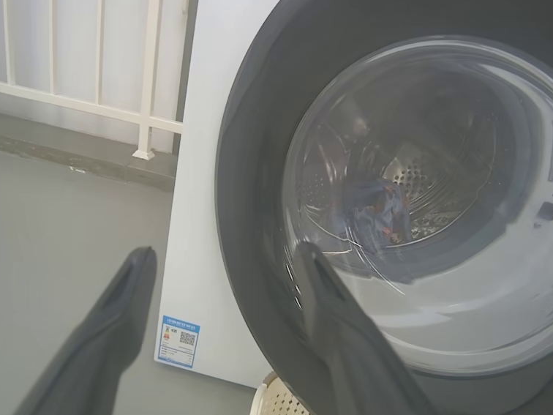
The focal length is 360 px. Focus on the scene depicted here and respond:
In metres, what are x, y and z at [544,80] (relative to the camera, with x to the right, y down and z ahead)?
(0.284, -0.135, 0.397)

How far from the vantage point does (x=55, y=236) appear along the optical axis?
884 mm

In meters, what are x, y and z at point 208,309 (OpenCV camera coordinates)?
(-0.109, 0.164, 0.568)

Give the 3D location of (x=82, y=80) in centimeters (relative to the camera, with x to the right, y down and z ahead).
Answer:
(-64.9, -42.6, 110.8)

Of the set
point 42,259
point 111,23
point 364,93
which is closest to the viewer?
point 364,93

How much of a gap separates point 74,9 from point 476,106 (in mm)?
1143

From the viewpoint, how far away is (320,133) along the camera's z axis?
47.1 centimetres

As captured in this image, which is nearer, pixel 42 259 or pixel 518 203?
pixel 518 203

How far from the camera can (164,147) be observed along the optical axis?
4.073 ft

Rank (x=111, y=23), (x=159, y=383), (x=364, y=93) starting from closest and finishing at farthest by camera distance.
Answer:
1. (x=364, y=93)
2. (x=159, y=383)
3. (x=111, y=23)

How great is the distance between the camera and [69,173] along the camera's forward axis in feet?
3.898

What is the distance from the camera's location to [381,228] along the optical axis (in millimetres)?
574

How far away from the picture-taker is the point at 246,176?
0.440 metres

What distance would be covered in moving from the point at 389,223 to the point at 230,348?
1.069 feet

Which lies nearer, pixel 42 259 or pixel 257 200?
pixel 257 200

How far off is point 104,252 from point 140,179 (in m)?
0.397

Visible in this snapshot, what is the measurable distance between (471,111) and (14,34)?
1336 mm

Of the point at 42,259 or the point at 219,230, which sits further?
the point at 42,259

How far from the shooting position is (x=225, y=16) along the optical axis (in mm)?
387

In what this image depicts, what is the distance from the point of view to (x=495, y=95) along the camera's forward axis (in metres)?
0.431

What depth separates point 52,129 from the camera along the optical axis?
125.6 centimetres

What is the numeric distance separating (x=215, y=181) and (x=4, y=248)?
0.692 metres

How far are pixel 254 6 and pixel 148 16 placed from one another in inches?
31.42
